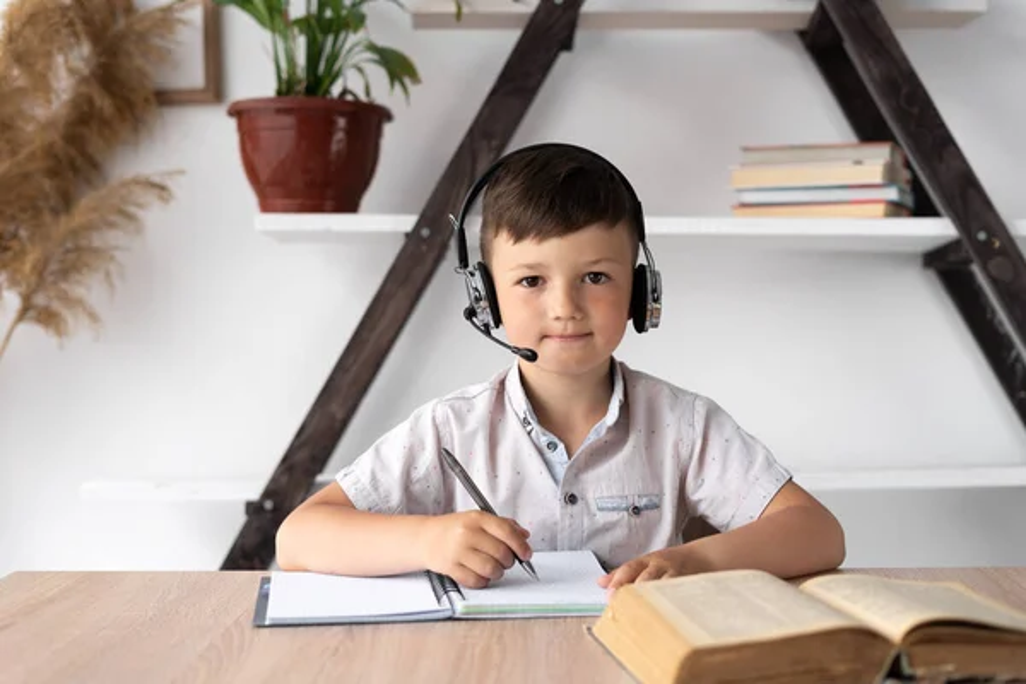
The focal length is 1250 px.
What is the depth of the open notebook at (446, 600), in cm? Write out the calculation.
Edge pixels: (259, 597), (600, 582)
True size ≈ 29.0 cm
Size in the image = sqrt((600 - 259)^2 + (597 - 582)^2) = 341 px
Distance from the camera = focal length * true size / size in the image = 1250 * 29.0 / 341 = 106.3 cm
